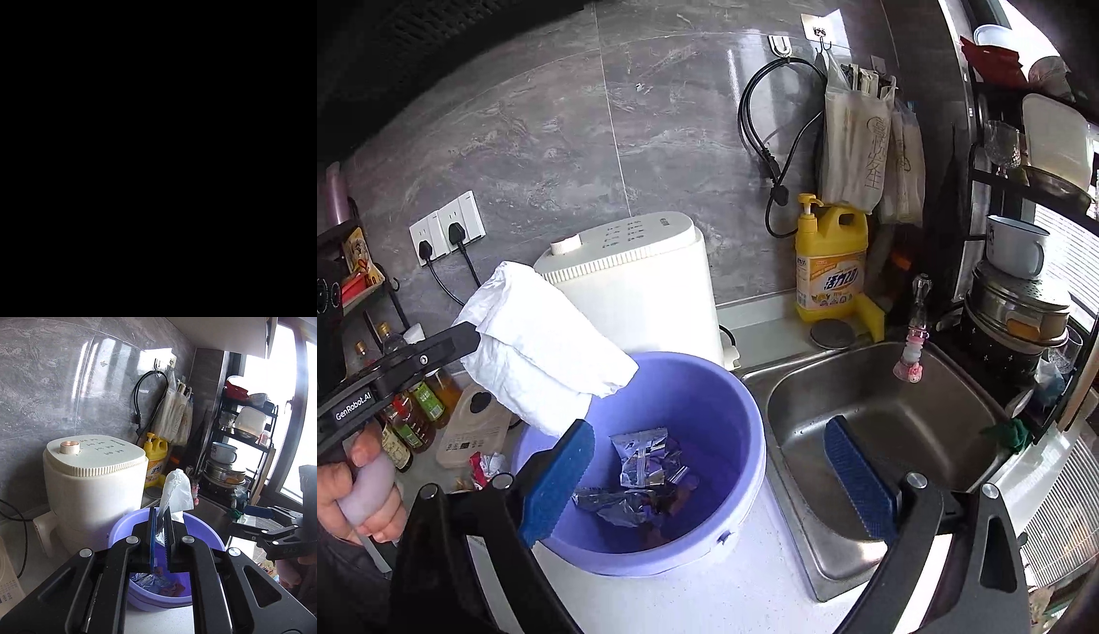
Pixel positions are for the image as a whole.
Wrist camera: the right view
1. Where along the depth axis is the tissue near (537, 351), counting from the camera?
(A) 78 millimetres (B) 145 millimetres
B
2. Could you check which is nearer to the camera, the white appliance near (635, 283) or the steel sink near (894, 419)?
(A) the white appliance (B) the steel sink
A
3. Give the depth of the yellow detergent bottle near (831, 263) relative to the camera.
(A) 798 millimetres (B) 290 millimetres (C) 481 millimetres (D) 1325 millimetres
C
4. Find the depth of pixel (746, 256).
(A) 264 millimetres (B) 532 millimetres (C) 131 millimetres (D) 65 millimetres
B
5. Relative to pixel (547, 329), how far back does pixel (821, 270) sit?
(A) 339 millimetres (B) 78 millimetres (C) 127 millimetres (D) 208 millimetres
A
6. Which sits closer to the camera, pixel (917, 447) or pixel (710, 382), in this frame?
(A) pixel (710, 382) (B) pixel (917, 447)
A
